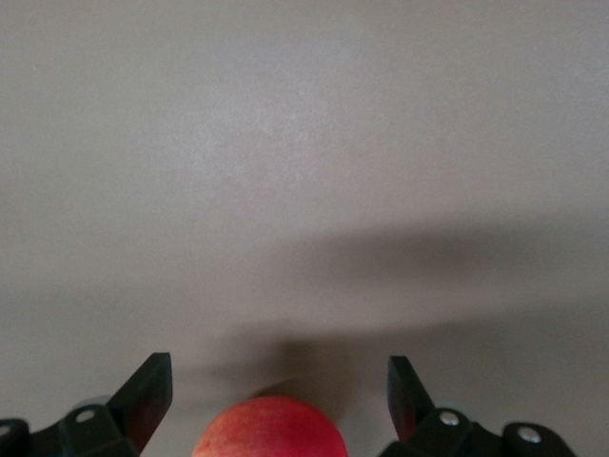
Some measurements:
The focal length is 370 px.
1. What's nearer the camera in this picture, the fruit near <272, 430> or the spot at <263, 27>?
I'd say the fruit near <272, 430>.
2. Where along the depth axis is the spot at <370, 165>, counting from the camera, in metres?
Roughly 0.197 m from the viewpoint.
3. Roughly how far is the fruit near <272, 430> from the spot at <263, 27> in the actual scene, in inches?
Somewhere around 8.0 in.
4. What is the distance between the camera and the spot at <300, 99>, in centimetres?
Somewhere near 19.9 cm.
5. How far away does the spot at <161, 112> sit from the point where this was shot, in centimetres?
Approximately 20.9 cm.
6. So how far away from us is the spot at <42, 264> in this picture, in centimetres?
Roughly 22.6 cm from the viewpoint.
